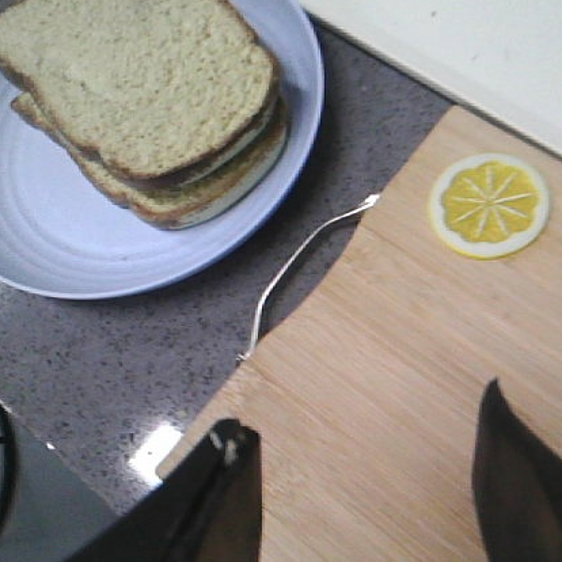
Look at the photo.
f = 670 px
L/R offset to the round plate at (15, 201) from the tips? left 198 mm
Which horizontal and vertical shift centers the end effector on the bread at (141, 64)? left 110 mm, up 54 mm
Project the fingertip-to-bread at (141, 64) vector onto the approach axis: how long is it? 257 mm
